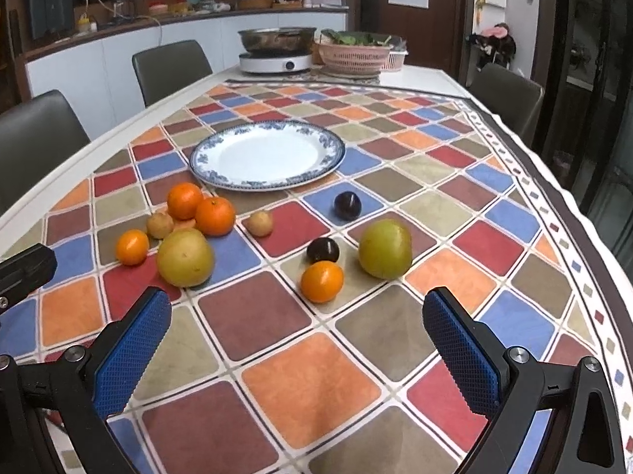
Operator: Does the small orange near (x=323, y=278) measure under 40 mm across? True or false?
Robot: true
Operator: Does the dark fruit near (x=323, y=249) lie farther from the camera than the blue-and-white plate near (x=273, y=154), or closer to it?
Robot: closer
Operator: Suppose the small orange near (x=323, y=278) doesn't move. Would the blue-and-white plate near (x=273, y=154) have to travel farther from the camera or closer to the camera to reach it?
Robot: closer
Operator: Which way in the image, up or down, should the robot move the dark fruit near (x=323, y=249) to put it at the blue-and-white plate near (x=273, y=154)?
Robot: up
